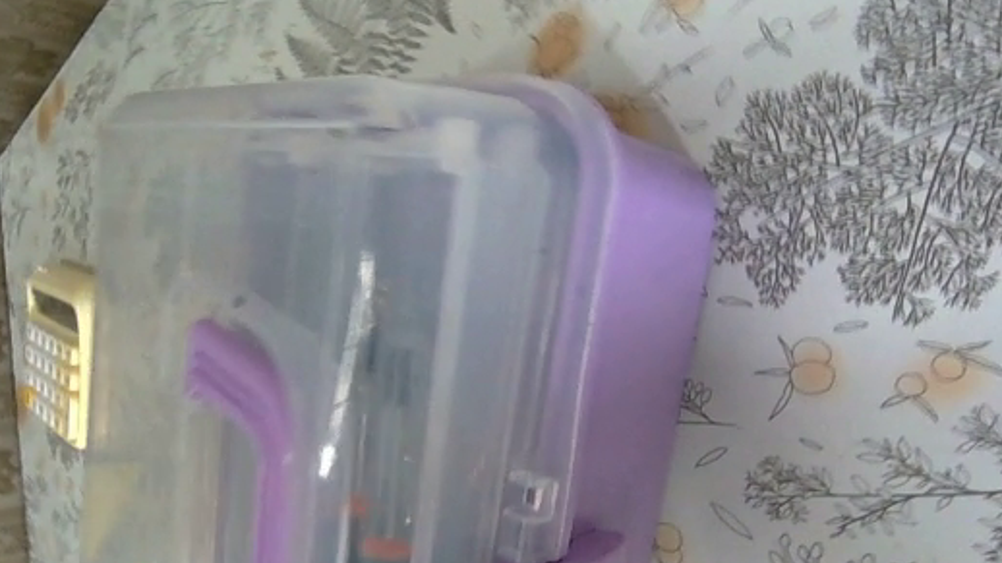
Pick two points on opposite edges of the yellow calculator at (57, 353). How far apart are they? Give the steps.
Real size ≈ 13.1 cm
Endpoints: (52, 432), (63, 262)
Size in the image = sqrt((63 - 52)^2 + (432 - 262)^2) = 170 px
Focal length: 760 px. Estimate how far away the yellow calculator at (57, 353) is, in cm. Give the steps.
Depth = focal length * real size / size in the image = 760 * 13.1 / 170 = 58.6 cm
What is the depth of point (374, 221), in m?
0.151
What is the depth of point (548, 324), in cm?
16.7
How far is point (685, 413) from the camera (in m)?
0.225
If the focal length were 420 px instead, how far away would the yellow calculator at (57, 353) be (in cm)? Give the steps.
Depth = focal length * real size / size in the image = 420 * 13.1 / 170 = 32.4 cm
